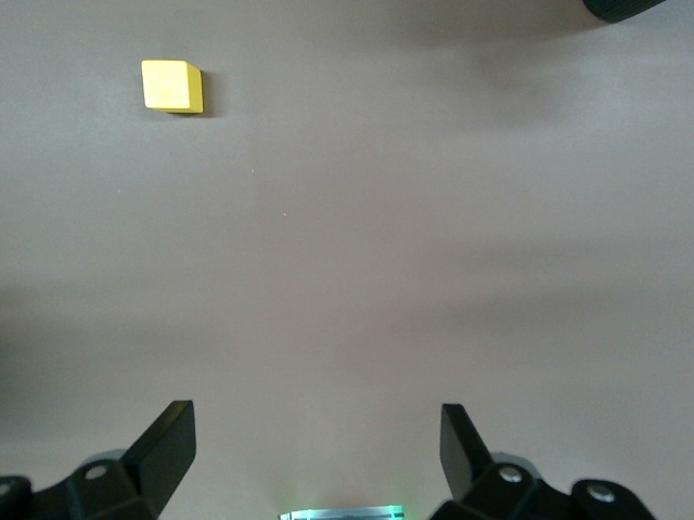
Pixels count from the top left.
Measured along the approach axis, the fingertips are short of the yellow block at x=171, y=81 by 32.1 cm.
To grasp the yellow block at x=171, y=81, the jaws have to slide left.
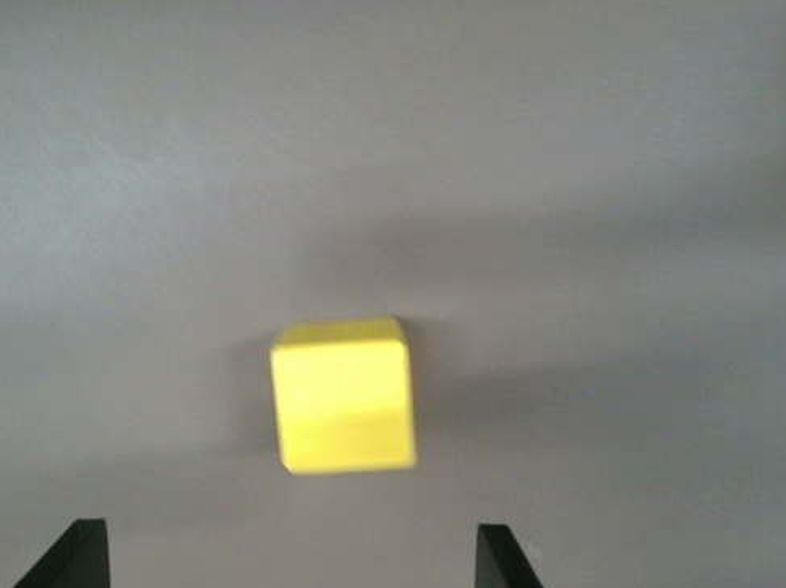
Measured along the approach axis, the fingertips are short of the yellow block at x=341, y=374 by 6.6 cm.
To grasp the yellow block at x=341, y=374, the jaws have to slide right.
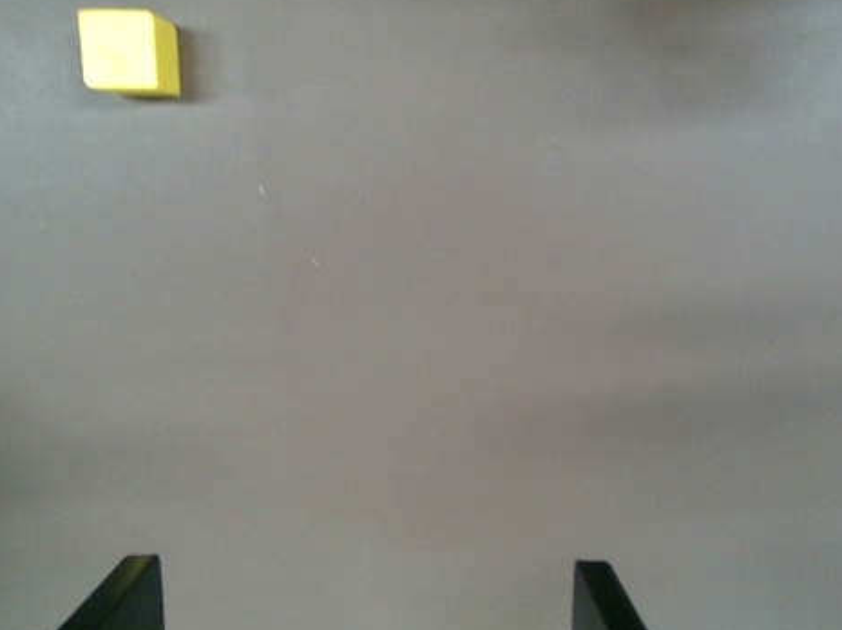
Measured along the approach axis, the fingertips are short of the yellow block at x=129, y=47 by 32.7 cm.
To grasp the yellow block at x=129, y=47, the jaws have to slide left.
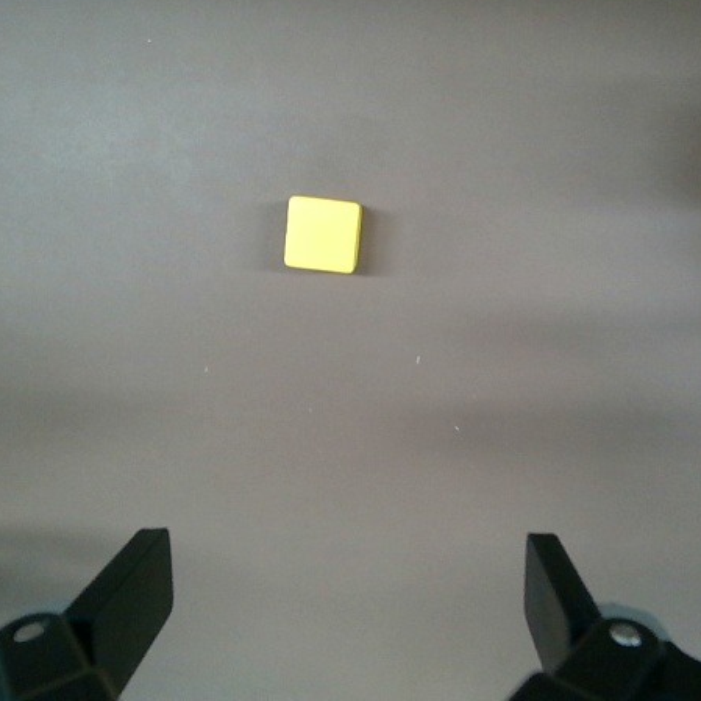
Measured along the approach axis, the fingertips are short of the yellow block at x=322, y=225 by 27.3 cm.
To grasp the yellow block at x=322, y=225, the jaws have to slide left.
